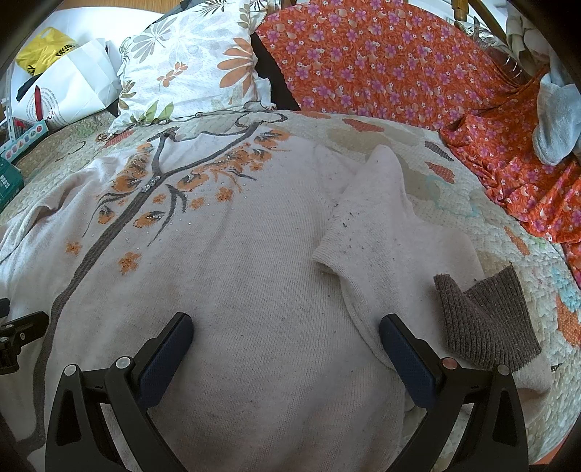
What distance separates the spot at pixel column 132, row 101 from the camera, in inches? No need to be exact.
15 in from the camera.
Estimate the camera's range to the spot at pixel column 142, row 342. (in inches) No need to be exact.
The camera is 3 in from the spot at pixel column 142, row 342.
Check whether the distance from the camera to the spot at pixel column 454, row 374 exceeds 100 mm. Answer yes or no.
No
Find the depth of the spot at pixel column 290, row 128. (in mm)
Somewhere near 335 mm.
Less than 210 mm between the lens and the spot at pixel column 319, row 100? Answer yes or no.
No
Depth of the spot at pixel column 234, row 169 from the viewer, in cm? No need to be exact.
I'd estimate 22 cm.
